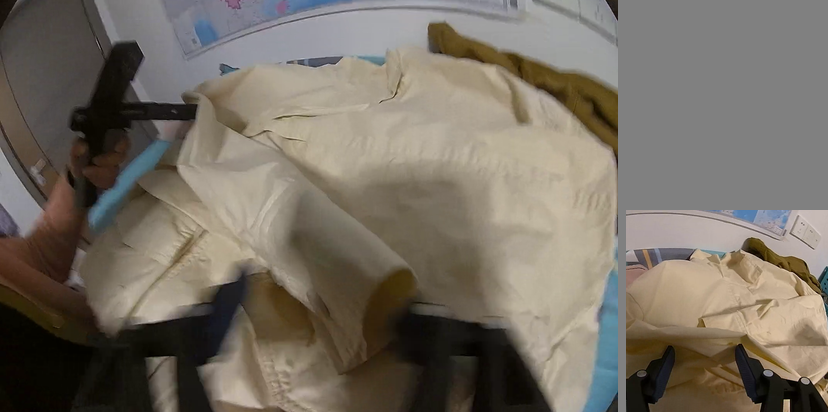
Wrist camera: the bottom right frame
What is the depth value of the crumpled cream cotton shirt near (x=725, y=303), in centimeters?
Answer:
About 22.7 centimeters
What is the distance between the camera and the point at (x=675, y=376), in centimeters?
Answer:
About 10.9 centimeters
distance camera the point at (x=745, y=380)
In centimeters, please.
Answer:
About 8.7 centimeters
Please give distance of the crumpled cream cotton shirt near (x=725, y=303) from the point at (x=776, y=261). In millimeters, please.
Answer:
About 221 millimeters
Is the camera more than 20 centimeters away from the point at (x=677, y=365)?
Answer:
No
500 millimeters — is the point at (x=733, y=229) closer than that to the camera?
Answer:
Yes
